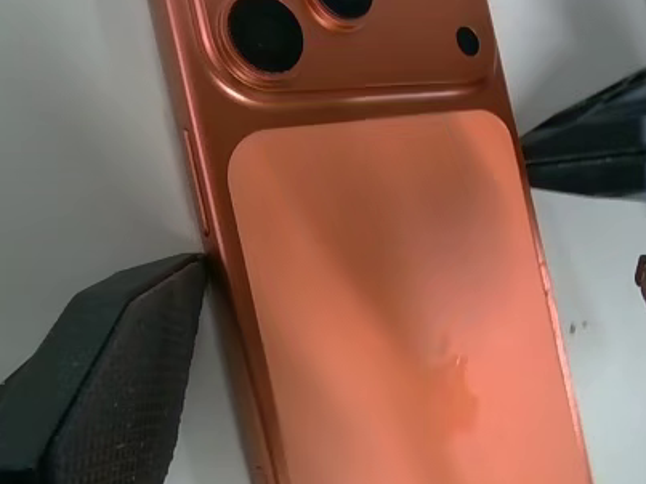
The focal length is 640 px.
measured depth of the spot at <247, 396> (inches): 4
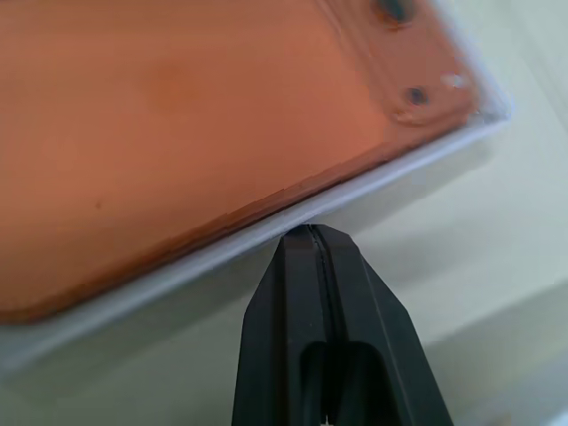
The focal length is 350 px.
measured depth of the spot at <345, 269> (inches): 3
